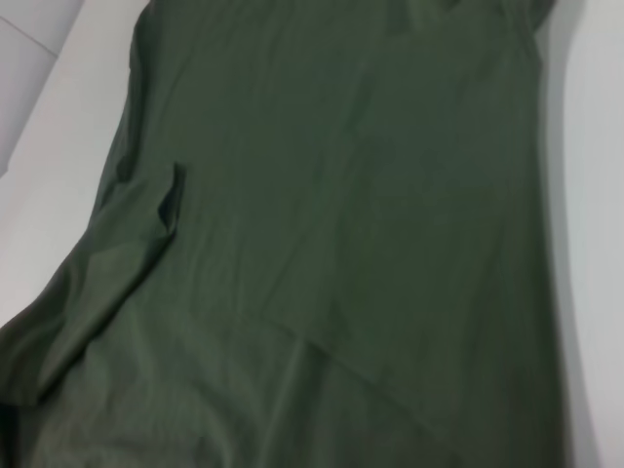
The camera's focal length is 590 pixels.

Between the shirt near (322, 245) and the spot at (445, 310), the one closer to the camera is the spot at (445, 310).
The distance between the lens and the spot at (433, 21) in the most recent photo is 35cm.
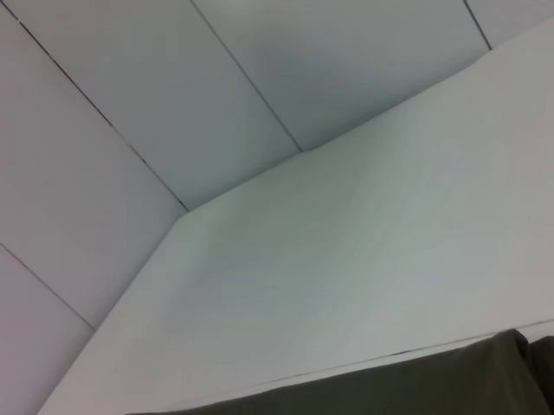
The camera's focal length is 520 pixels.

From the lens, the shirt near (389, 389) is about 42cm away.
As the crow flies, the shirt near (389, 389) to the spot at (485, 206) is 22cm.
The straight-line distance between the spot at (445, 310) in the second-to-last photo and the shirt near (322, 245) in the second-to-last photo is 9cm.
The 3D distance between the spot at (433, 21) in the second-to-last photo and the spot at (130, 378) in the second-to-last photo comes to 30cm.
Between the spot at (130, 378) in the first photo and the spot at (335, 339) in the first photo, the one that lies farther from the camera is the spot at (130, 378) in the first photo.
